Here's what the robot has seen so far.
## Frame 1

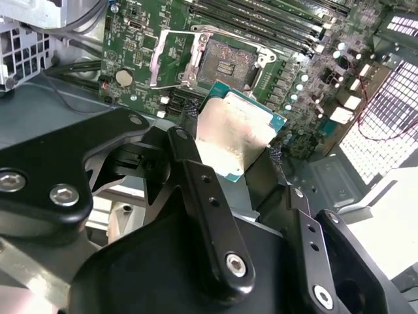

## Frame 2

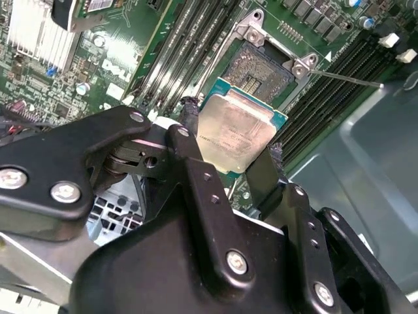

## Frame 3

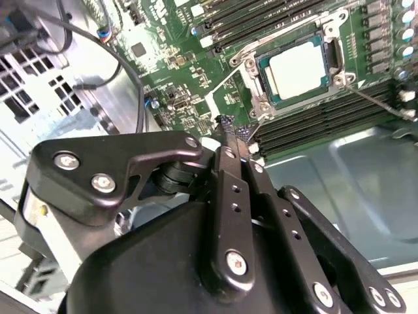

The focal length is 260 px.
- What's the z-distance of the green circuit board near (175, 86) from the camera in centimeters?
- 24.9 centimeters
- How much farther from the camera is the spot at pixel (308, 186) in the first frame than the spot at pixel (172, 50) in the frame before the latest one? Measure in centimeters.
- 11.1 centimeters
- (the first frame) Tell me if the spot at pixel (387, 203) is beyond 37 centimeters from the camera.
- No
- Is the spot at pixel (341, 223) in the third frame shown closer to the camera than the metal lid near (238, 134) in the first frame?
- No
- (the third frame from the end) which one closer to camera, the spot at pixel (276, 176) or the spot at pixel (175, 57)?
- The spot at pixel (276, 176)
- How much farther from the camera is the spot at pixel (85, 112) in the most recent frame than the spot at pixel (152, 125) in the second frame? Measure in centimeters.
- 9.7 centimeters
